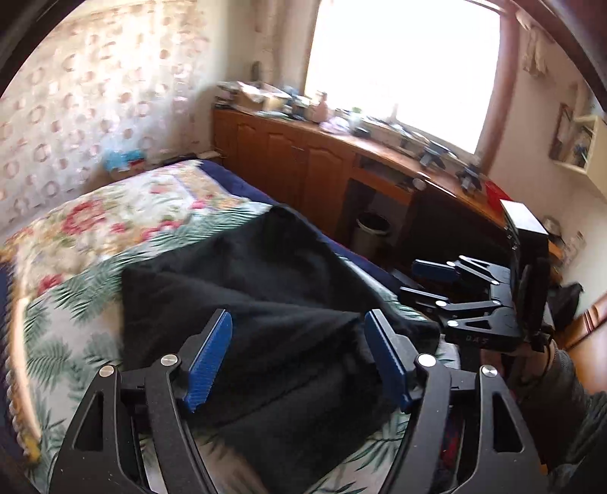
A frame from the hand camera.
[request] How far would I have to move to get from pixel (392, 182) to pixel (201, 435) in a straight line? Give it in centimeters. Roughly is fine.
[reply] Around 114 centimeters.
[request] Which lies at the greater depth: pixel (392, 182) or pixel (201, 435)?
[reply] Pixel (392, 182).
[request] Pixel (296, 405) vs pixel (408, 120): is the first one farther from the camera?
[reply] No.
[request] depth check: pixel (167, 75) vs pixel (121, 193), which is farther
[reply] Pixel (167, 75).
